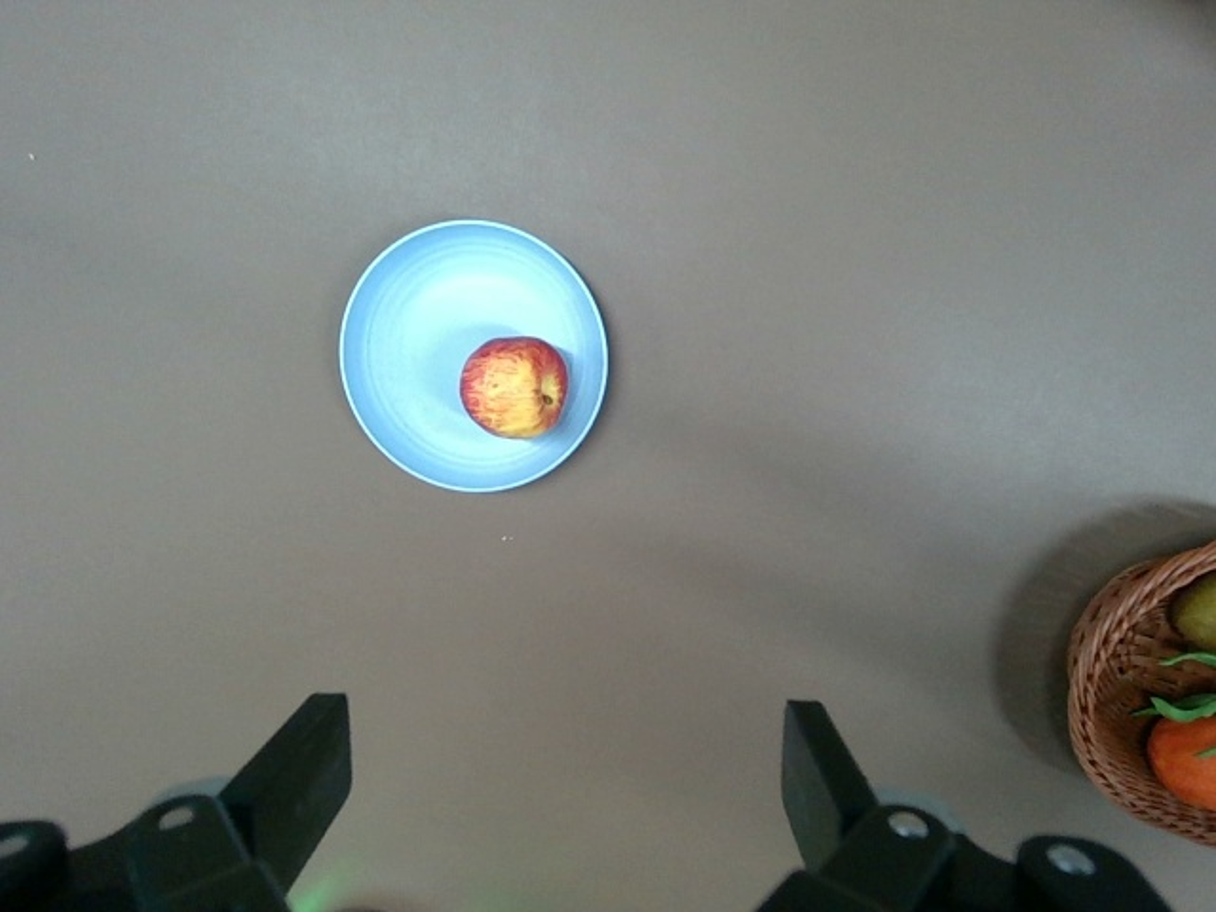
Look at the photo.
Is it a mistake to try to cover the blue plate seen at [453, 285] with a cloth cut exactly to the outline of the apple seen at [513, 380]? Yes.
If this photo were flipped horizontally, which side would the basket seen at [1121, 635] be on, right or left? Left.
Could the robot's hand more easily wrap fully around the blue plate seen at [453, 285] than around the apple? No.
